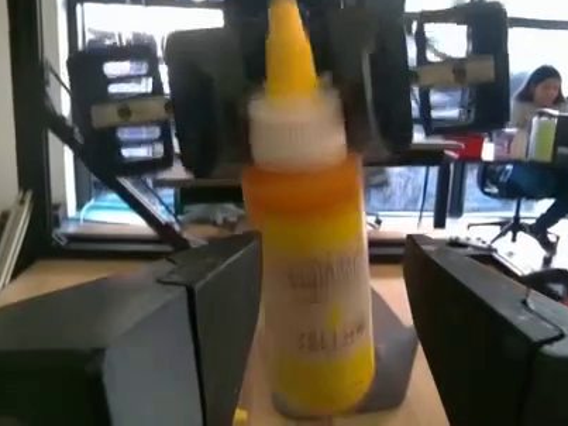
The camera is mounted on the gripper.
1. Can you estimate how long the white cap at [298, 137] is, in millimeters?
It comes to about 24mm.
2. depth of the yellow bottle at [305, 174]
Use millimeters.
Roughly 117mm from the viewpoint.
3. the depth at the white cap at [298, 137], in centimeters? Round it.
11cm.
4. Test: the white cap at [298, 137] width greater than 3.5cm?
No
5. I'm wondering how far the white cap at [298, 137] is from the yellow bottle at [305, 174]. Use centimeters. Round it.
Around 1cm, point to point.
